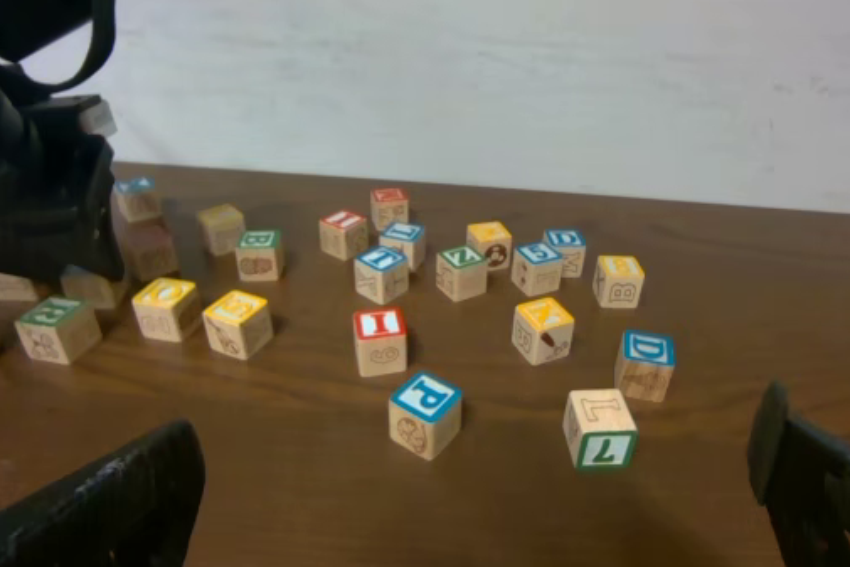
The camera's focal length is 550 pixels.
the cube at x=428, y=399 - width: 4.1 cm
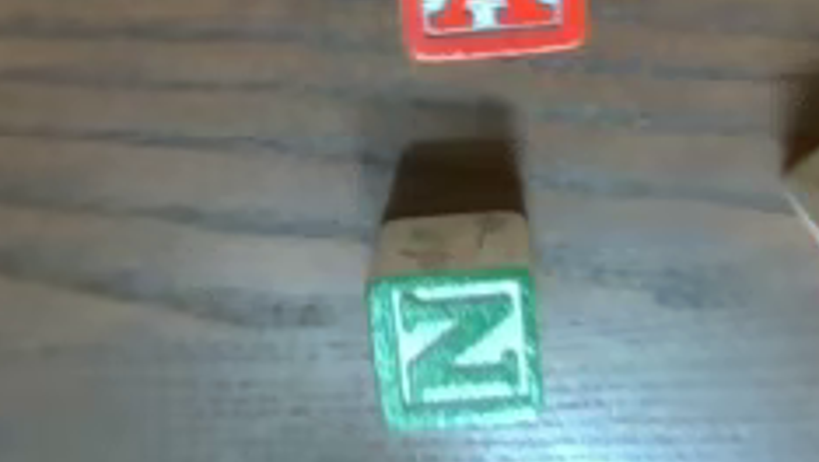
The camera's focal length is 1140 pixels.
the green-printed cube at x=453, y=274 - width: 2.8 cm
